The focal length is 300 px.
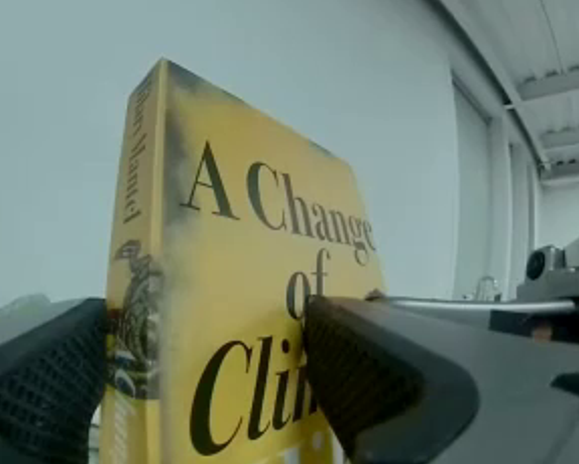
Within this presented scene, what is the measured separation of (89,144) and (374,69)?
3.788 feet

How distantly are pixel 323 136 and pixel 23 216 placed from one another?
86.6cm

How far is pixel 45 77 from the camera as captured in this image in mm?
424

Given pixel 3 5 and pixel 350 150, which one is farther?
pixel 350 150

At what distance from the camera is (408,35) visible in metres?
1.447

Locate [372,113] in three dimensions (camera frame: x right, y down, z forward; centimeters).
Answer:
(34.3, -45.0, 116.6)

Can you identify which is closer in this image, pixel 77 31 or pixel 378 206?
pixel 77 31

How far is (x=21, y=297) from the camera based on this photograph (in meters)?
0.450

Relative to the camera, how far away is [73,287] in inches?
20.54

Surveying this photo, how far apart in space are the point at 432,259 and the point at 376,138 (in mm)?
726

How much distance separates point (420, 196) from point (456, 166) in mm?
575

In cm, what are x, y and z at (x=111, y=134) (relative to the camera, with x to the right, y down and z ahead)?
(-36.8, -19.5, 53.8)

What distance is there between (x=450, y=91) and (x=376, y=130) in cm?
106.3

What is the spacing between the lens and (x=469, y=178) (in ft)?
8.254

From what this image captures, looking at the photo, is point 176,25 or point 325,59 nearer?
point 176,25

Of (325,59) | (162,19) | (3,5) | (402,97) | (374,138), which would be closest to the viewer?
(3,5)

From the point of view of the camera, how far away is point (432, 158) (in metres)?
1.546

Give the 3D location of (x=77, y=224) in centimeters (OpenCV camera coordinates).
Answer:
(-41.2, 0.5, 51.5)

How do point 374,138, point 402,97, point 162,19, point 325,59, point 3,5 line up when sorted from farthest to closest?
1. point 402,97
2. point 374,138
3. point 325,59
4. point 162,19
5. point 3,5

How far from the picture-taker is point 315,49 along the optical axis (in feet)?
3.093

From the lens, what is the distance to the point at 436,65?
1.683 metres

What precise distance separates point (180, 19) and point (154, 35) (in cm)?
9.7

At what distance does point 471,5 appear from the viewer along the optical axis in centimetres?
176.0
